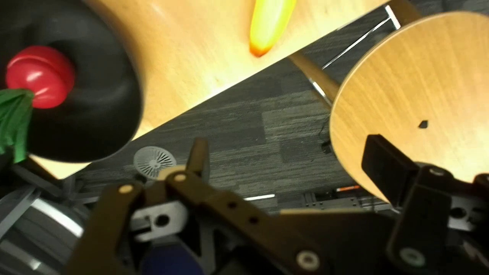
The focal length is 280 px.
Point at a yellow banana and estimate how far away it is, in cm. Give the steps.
Position in the image: (269, 26)
Opposite edges: (250, 22), (284, 30)
Size in the image = √((284 − 250)² + (30 − 22)²) = 35 px
True size ≈ 3.5 cm
Distance = focal length × true size ÷ size in the image = 280 × 3.5 ÷ 35 = 28.0 cm
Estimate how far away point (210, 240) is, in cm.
9.2
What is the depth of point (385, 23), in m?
1.140
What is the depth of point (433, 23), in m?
0.407
